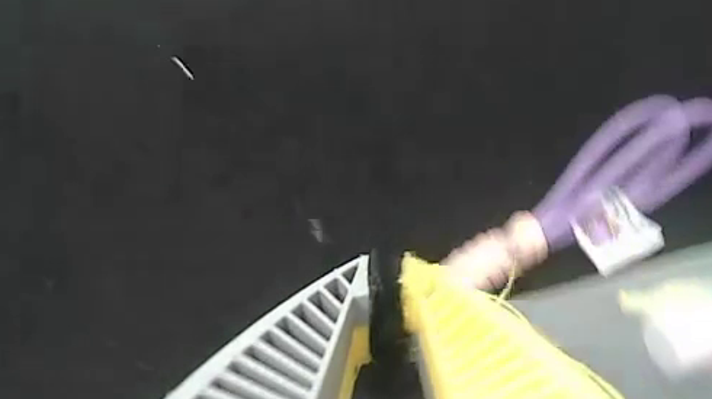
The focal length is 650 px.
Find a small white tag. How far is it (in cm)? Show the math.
Position in the image: (618, 227)
Endpoints: (597, 206), (638, 261)
Apparent span = √((638 − 597)² + (261 − 206)²) = 69 px
Real span ≈ 2.6 cm
Distance = focal length × real span ÷ apparent span = 650 × 2.6 ÷ 69 = 24.5 cm
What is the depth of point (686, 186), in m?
0.270
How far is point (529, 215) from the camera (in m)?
0.258
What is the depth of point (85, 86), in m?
0.279
